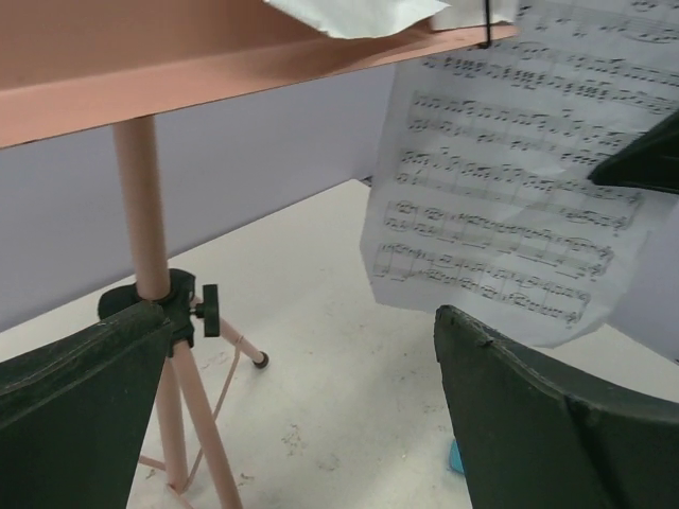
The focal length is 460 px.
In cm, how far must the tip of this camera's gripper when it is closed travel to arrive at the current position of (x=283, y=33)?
11.2

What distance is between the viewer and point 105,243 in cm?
61.2

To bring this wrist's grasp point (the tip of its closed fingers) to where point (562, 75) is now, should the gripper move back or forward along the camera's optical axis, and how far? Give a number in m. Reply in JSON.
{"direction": "forward", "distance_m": 0.123}

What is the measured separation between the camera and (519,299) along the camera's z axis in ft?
1.278

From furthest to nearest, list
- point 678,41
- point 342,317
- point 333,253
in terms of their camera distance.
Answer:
point 333,253 > point 342,317 > point 678,41

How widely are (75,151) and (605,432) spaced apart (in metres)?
0.588

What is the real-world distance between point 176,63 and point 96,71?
0.091 feet

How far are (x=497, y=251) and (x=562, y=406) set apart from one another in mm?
312

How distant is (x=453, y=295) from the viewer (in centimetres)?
40.1

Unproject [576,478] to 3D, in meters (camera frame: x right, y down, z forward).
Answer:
(0.035, 0.033, 0.069)

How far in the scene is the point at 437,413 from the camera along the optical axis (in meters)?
0.572

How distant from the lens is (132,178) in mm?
212

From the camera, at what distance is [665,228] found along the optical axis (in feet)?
2.318

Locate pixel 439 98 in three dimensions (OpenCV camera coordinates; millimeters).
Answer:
(62, -98, 292)

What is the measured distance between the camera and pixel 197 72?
0.151 m

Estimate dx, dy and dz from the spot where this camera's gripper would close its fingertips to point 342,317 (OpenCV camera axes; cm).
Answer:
(1.6, 7.3, 52.3)

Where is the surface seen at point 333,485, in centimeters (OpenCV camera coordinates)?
(-0.7, 24.4, 48.1)

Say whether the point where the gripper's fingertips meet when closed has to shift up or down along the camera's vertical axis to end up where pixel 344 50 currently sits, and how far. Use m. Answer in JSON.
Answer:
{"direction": "up", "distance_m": 0.101}

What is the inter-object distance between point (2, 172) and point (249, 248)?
1.212 feet

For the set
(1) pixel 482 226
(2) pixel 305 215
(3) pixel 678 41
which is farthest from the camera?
(2) pixel 305 215

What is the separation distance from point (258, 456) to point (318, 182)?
0.557 metres

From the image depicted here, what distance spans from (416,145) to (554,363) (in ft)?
0.790

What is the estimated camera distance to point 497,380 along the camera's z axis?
0.099 meters

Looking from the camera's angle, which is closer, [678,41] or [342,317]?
[678,41]

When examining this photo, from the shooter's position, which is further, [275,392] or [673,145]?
[275,392]

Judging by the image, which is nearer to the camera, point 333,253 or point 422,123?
point 422,123

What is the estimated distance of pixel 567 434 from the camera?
7.2 cm
